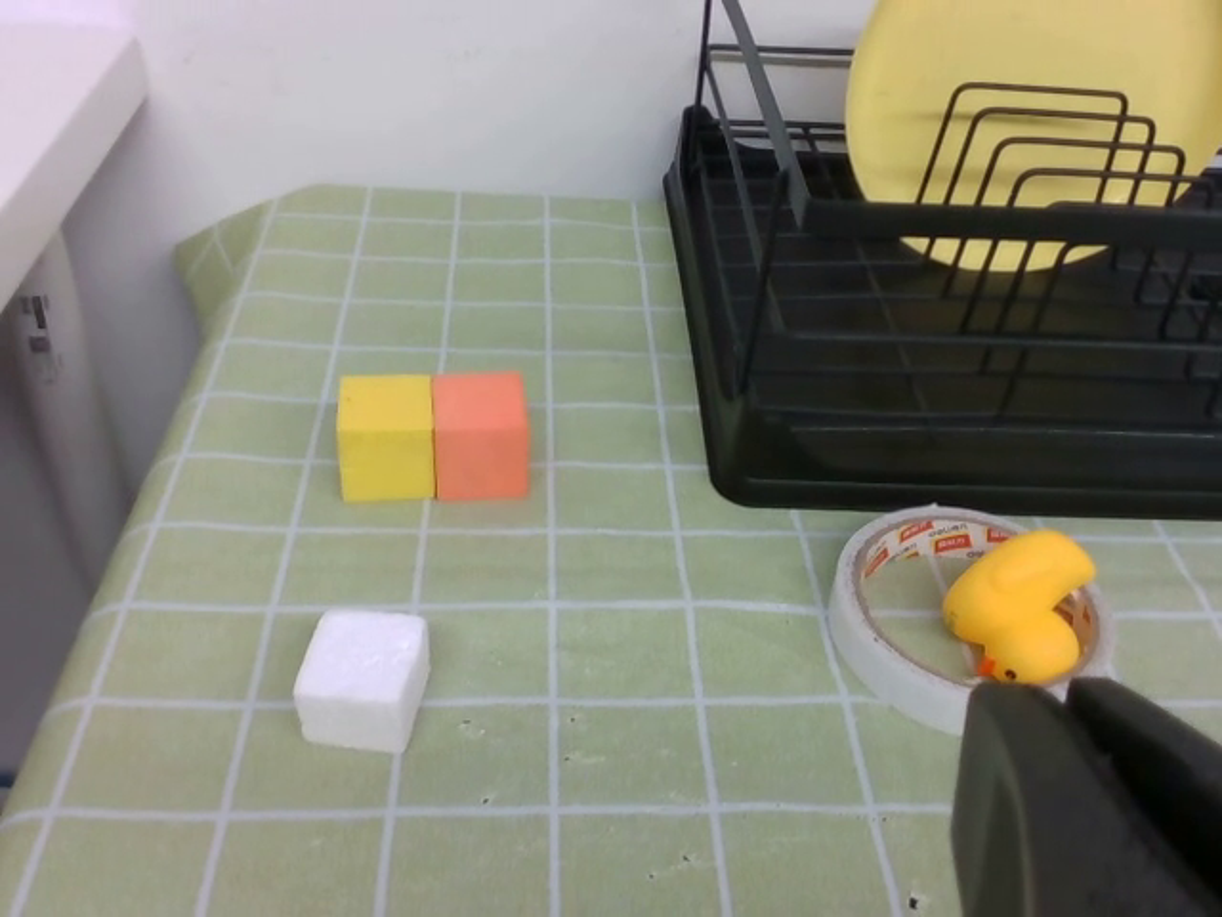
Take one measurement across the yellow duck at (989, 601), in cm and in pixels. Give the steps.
Real size ≈ 4.3 cm
Edges: (945, 596), (1068, 610)
Size in the image = √((1068 - 945)² + (610 - 596)²) = 124 px
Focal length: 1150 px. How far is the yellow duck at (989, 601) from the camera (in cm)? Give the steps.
Distance from the camera = focal length · real size / size in the image = 1150 · 4.3 / 124 = 39.9 cm
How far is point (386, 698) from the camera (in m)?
0.366
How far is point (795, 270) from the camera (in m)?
0.601
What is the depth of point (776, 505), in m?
0.481
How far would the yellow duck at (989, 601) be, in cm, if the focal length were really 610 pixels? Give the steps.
Distance from the camera = focal length · real size / size in the image = 610 · 4.3 / 124 = 21.2 cm
